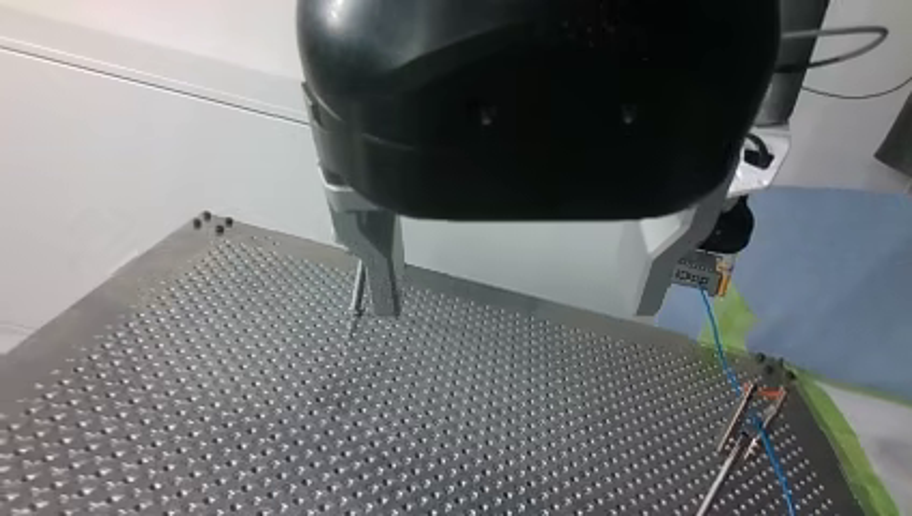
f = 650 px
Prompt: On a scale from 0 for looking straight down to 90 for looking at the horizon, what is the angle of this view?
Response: 64 degrees.

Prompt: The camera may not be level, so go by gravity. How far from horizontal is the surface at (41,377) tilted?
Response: 0 degrees.

